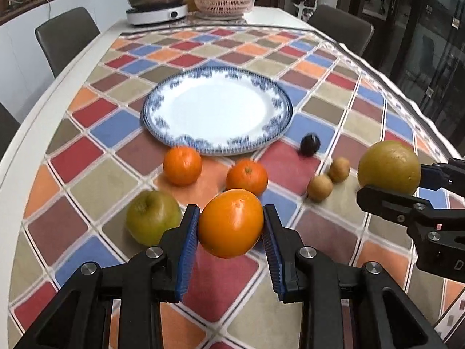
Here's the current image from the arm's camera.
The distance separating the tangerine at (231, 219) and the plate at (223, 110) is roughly 0.24 m.
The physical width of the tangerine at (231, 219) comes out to 0.03 m.
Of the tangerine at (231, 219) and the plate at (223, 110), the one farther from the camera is the plate.
